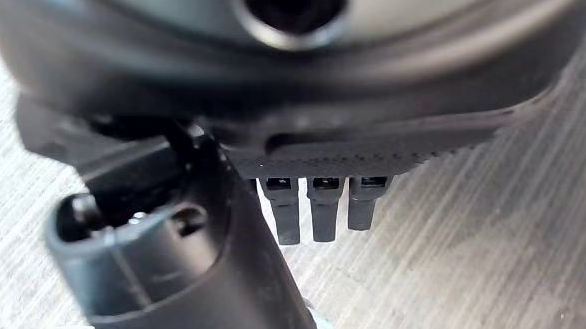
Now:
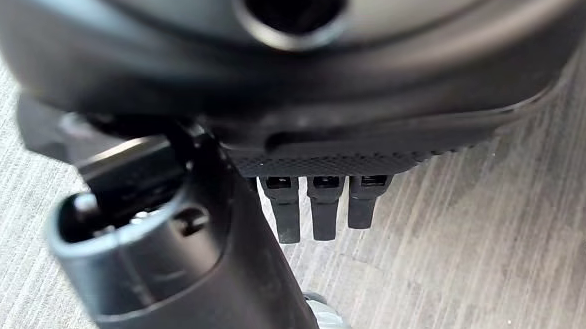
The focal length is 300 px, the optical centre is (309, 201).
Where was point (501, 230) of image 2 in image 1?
[489, 282]
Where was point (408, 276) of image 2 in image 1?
[395, 304]
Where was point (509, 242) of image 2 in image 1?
[494, 295]
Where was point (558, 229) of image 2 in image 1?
[540, 293]
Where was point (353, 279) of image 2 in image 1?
[343, 295]
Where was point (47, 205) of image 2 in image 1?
hidden
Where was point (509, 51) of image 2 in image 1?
on the gripper
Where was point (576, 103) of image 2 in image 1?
[581, 181]
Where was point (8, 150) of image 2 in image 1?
hidden
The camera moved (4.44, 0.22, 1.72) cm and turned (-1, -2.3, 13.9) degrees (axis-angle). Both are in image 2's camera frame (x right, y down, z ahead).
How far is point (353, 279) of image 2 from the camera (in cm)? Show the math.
Match in image 1: (343, 295)
Lens distortion: small
With the camera's turn undone = (343, 295) rotated by (1, 2.3, -13.9) degrees = (376, 278)
Shift in x = 376 - 353 = 23 px
Pixels from centre = 376 - 309 = 67 px
Depth = (focal length × move right - pixels from centre × move ahead) / shift = (300 × 4.44 - 67 × 1.72) / 23 = (1332 - 115.24) / 23 = 1216.76 / 23 = 52.9 cm
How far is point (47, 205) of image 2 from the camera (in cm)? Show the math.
Match in image 1: hidden, so can't triangulate
Depth by eye ≈ 54.4 cm
